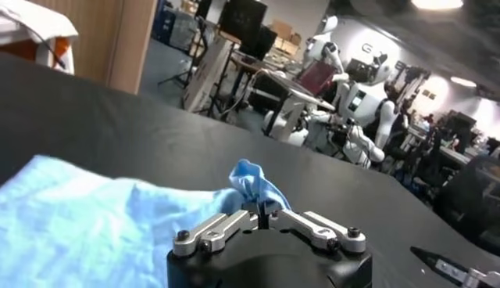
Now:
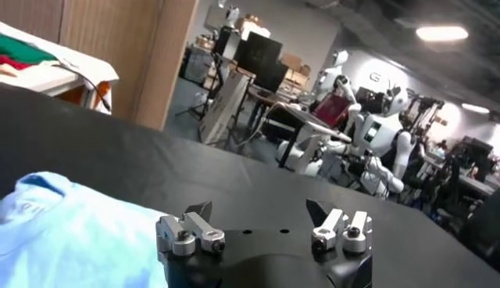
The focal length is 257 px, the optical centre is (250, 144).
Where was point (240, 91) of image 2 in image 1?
[223, 58]
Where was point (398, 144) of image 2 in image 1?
[382, 113]
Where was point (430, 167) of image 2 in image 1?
[413, 138]
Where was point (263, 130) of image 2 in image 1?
[250, 100]
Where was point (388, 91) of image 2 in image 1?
[375, 58]
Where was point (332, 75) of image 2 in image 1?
[320, 42]
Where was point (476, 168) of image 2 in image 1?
[457, 140]
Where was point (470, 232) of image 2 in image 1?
[445, 199]
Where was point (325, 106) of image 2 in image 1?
[310, 73]
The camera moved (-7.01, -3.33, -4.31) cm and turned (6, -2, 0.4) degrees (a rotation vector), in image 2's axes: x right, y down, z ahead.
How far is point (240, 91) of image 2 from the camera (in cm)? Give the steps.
Match in image 1: (223, 58)
Lens distortion: small
With the camera's turn undone = (223, 58) rotated by (-6, 2, -0.4) degrees = (232, 87)
Shift in x = 232 - 240 = -8 px, too small to triangulate
Estimated depth ≈ 248.2 cm
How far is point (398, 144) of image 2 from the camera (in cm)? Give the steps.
Match in image 1: (382, 113)
Lens distortion: small
With the camera's turn undone = (382, 113) rotated by (-6, 2, -0.4) degrees = (392, 139)
Shift in x = 392 - 398 = -6 px, too small to triangulate
Estimated depth ≈ 185.0 cm
